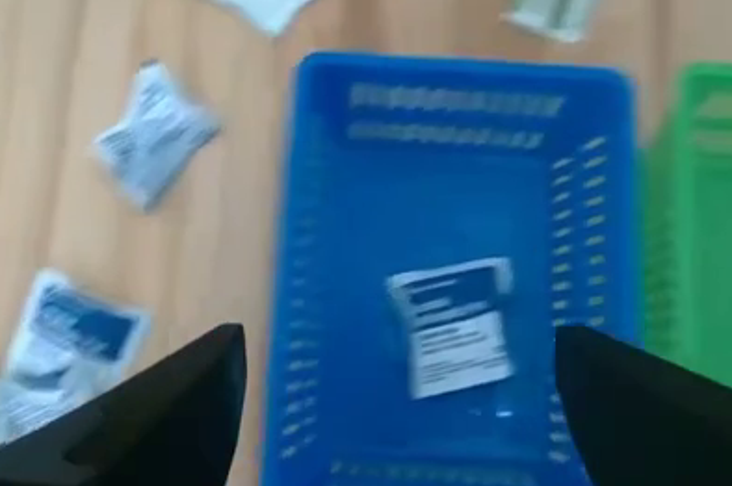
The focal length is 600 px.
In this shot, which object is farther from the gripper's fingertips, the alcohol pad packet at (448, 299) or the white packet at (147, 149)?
The white packet.
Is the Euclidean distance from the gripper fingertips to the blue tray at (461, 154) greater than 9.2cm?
Yes.
